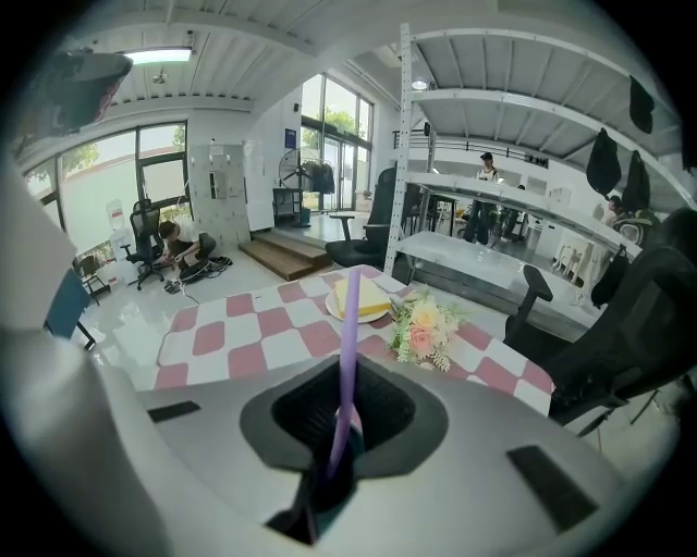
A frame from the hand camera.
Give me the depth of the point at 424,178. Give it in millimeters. Maybe 658 mm.
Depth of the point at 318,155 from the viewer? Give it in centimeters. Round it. Roughly 369 cm from the viewpoint.
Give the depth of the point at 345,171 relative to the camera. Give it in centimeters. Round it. Approximately 459 cm.
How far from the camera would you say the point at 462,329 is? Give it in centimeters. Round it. I'd estimate 31 cm.
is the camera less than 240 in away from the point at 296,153 Yes
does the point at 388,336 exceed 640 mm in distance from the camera No
